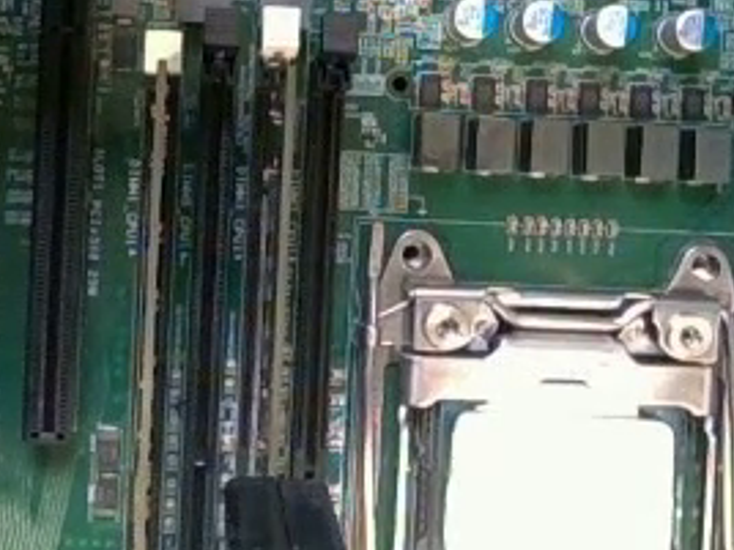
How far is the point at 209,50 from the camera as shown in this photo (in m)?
0.18

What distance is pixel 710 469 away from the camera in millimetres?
219

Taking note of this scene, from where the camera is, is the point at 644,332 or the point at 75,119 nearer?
the point at 75,119

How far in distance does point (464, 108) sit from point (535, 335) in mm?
45

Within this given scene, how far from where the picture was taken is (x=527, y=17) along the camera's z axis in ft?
0.67

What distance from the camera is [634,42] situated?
0.701ft

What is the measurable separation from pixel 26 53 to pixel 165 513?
91 mm

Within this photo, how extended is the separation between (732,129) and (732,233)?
0.066ft

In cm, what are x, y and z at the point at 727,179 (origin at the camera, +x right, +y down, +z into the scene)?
(6.7, -1.9, 21.4)

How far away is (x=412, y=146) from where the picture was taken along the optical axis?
0.681 feet

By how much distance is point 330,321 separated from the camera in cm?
20.6

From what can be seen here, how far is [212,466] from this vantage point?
0.671 ft

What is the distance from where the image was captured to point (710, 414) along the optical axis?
0.22 metres

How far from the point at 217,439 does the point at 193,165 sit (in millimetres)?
52

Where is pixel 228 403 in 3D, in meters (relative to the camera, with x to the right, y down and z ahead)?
(-0.026, 0.024, 0.204)

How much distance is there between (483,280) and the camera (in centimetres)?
21.2

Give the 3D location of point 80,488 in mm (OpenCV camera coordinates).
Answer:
(-54, 41, 203)

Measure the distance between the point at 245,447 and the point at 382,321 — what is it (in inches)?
1.38

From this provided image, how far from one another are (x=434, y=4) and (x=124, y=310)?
8.3 centimetres

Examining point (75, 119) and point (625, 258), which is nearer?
point (75, 119)
